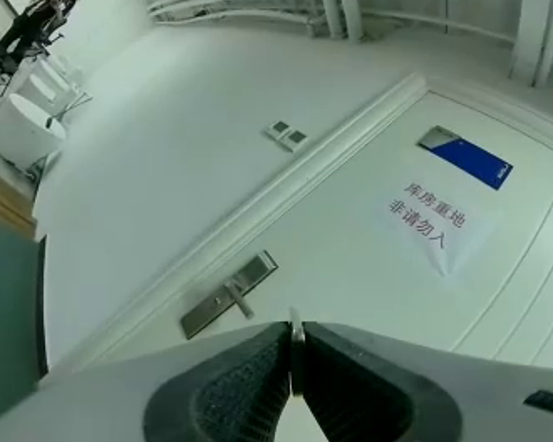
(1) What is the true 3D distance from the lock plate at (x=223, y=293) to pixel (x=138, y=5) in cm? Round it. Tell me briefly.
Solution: Just about 566 cm.
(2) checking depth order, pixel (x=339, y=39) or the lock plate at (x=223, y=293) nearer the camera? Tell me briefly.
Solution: The lock plate at (x=223, y=293), it seems.
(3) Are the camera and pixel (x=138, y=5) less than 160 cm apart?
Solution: No
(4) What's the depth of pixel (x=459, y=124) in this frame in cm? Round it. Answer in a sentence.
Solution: The camera is 69 cm from pixel (x=459, y=124).
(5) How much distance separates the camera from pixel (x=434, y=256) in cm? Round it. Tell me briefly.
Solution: Estimated at 54 cm.
